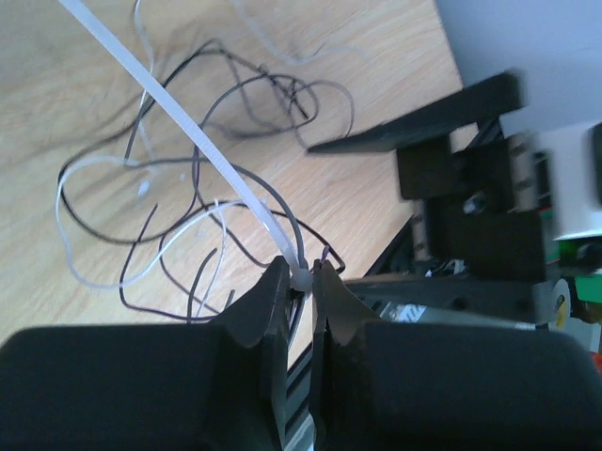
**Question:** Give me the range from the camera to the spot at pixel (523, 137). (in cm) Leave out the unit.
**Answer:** 20.7

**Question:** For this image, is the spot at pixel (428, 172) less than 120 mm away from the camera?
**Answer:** no

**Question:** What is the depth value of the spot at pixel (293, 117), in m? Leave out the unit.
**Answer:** 0.407

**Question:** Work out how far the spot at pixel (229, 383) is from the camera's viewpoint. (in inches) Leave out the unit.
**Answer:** 1.8

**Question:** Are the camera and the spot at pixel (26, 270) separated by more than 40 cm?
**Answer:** no

